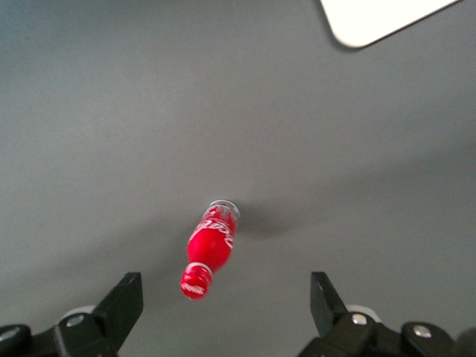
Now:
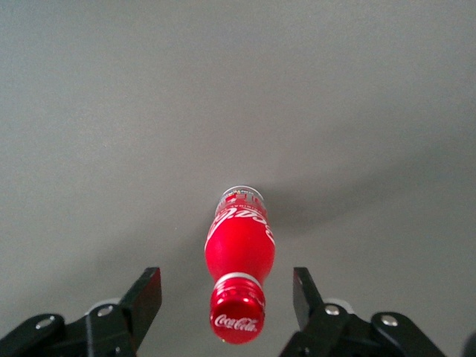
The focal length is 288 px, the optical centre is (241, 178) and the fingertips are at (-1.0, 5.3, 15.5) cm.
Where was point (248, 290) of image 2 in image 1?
[204, 274]
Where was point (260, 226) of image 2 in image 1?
[223, 235]
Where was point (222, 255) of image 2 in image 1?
[196, 251]
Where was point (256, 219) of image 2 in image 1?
[221, 230]
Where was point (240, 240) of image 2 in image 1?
[209, 244]
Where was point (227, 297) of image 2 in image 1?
[192, 276]
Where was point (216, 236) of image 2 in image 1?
[195, 238]
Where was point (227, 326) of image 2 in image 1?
[190, 291]
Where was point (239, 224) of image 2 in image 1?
[209, 233]
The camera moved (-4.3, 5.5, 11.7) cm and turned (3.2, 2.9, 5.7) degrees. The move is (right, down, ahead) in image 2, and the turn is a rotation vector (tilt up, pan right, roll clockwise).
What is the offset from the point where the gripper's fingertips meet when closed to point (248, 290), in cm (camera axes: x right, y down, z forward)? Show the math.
In image 1: (204, 274)
Lens distortion: small
Corrected for the turn = (204, 274) rotated by (-3.2, -2.9, -5.7) degrees = (199, 297)
Disparity in x = 199 - 248 = -49 px
Pixels from centre = 199 - 241 = -42 px
Depth = (focal length * move right - pixels from centre * move ahead) / disparity = (288 * (-4.3) - (-42) * 11.7) / (-49) = (-1238.4 - (-491.4)) / (-49) = -747 / (-49) = 15.2 cm
Right of the camera = (x - centre x) * depth / focal length = (248 - 241) * 15.2 / 288 = 0.4 cm
Down from the camera = (y - centre y) * depth / focal length = (290 - 178) * 15.2 / 288 = 5.9 cm
From the fingertips = (right, down, depth) - fingertips = (0.4, 5.9, 15.2) - (-1.0, 5.3, 15.5) = (1.4, 0.6, -0.3) cm
Between the fingers? yes
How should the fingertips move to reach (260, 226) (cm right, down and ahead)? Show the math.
In image 1: (223, 235)
Lens distortion: small
Corrected for the turn = (223, 235) rotated by (-3.2, -2.9, -5.7) degrees = (215, 254)
Disparity in x = 215 - 260 = -45 px
Pixels from centre = 215 - 241 = -26 px
Depth = (focal length * move right - pixels from centre * move ahead) / disparity = (288 * (-4.3) - (-26) * 11.7) / (-45) = (-1238.4 - (-304.2)) / (-45) = -934.2 / (-45) = 20.8 cm
Right of the camera = (x - centre x) * depth / focal length = (260 - 241) * 20.8 / 288 = 1.4 cm
Down from the camera = (y - centre y) * depth / focal length = (226 - 178) * 20.8 / 288 = 3.5 cm
From the fingertips = (right, down, depth) - fingertips = (1.4, 3.5, 20.8) - (-1.0, 5.3, 15.5) = (2.4, -1.8, 5.3) cm
Between the fingers? no
